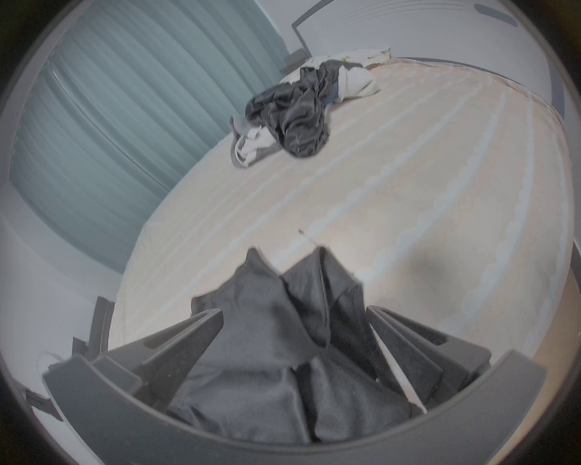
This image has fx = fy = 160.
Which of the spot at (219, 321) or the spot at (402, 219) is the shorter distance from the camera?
the spot at (219, 321)

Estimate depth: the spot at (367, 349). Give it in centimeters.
8.9 centimetres

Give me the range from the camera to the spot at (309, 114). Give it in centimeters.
25.9 centimetres

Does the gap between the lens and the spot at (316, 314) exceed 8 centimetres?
yes

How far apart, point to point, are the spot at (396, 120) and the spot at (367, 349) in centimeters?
33.2 centimetres

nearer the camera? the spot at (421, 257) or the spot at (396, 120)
the spot at (421, 257)

